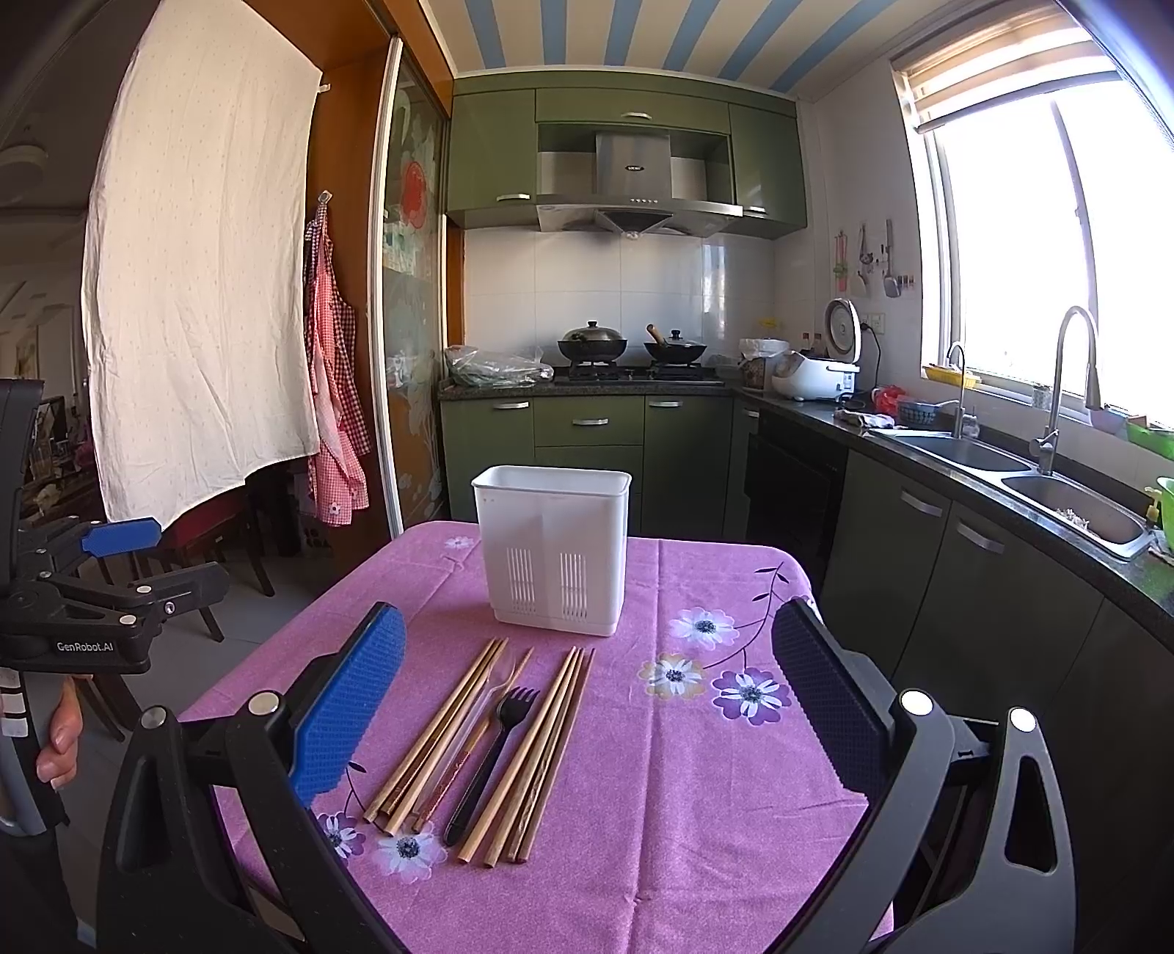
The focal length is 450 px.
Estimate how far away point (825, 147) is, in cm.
150.0
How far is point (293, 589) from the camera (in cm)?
171.0
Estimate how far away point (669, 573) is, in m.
0.56
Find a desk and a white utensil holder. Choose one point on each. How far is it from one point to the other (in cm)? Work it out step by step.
Desk: pixel (697, 808), depth ≈ 24.2 cm
White utensil holder: pixel (554, 551), depth ≈ 41.1 cm
Difference across the image ≈ 18.9 cm
Depth difference = 41.1 − 24.2 = 16.9 cm
Total distance = √(difference across the image² + depth difference²) = √(18.9² + 16.9²) = 25.4 cm
